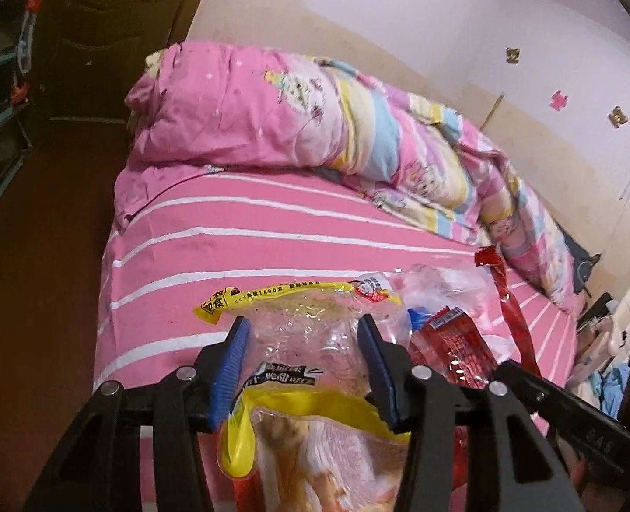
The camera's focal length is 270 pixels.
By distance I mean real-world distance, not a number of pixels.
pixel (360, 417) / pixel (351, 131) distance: 0.48 m
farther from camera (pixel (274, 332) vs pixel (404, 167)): pixel (404, 167)
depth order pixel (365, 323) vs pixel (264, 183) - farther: pixel (264, 183)
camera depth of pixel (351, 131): 0.47 m
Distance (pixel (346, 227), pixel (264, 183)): 0.15 m
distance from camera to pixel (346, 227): 0.42 m
